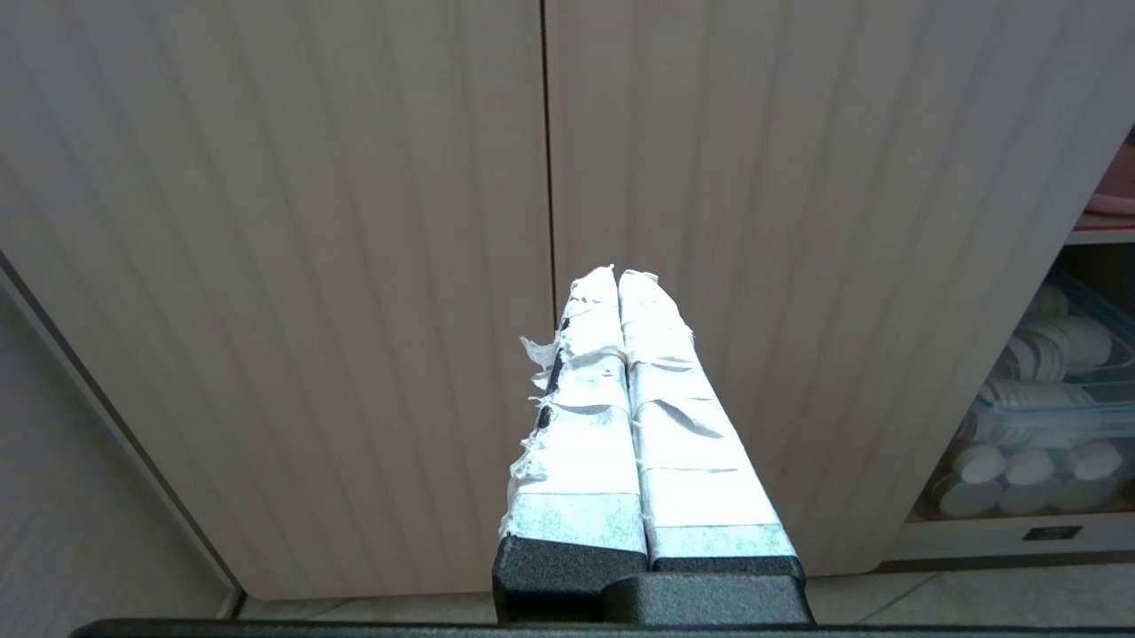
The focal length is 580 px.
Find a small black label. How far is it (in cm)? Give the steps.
Position in the image: (1061, 532)
Edge pixels: (1026, 534), (1077, 532)
Apparent span = sqrt((1077 - 1026)**2 + (534 - 532)**2) = 51 px
Real span ~ 6.7 cm
Distance = focal length * real span / apparent span = 580 * 6.7 / 51 = 76.2 cm
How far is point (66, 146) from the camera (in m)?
0.388
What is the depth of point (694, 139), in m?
0.400
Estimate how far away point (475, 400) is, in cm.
54.6
